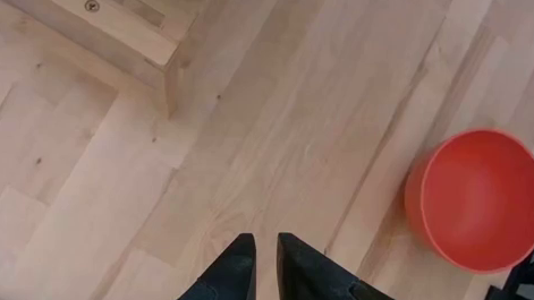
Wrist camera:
- gap fingertips the bowl at (476,194): 426 millimeters
